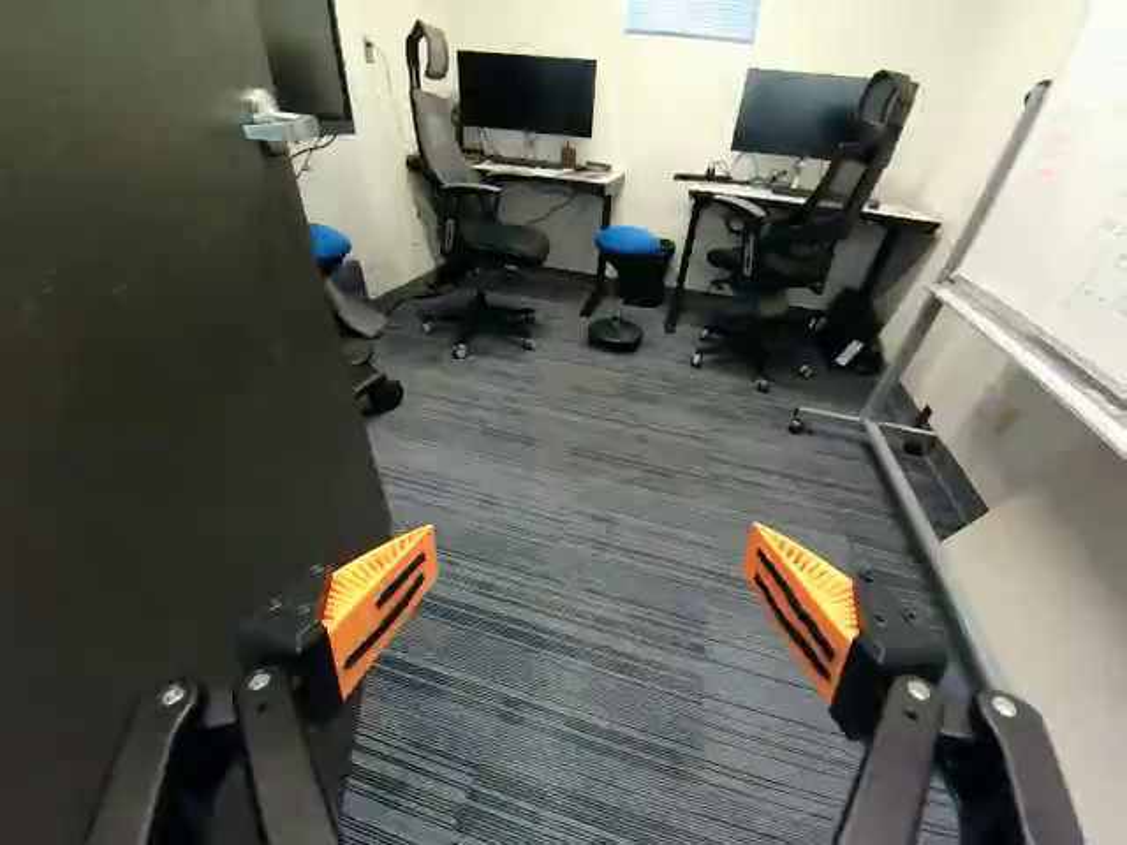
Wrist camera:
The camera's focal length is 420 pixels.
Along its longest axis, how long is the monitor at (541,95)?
It's 0.81 m long.
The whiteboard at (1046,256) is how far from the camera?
Roughly 1.01 m from the viewpoint.
